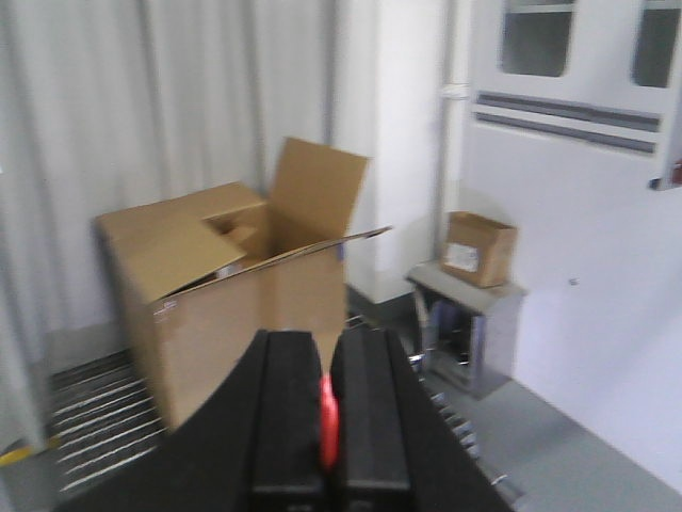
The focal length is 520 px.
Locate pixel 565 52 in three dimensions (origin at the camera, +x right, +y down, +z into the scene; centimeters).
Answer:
(61.2, -46.9, 137.2)

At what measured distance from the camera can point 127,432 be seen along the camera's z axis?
1357 mm

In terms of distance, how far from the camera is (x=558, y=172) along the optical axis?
1.47 metres

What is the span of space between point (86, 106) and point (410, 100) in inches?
40.37

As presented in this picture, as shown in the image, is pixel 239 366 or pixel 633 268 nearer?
pixel 239 366

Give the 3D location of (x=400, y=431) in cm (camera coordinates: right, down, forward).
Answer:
(1.0, 2.9, 7.7)

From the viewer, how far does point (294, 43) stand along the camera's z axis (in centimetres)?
163.9

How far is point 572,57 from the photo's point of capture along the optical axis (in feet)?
4.44

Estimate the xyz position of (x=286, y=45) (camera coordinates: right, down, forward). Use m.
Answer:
(-0.133, -0.582, 1.629)

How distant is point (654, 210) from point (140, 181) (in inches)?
55.07

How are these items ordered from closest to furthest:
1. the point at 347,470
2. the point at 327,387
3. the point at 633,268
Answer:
the point at 347,470 < the point at 327,387 < the point at 633,268

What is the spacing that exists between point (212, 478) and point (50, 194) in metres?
1.62

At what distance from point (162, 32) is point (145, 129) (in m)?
0.28

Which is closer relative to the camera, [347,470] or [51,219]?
[347,470]

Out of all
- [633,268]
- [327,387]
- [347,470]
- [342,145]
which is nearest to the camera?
[347,470]

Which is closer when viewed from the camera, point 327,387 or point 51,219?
point 327,387

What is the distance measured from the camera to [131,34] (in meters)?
1.46

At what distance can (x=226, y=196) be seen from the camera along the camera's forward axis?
5.453 ft

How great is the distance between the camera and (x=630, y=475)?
1420 millimetres

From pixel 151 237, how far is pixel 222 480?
1360 millimetres

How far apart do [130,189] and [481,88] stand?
112.5cm

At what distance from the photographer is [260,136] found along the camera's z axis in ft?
5.63

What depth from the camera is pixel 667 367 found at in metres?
1.31
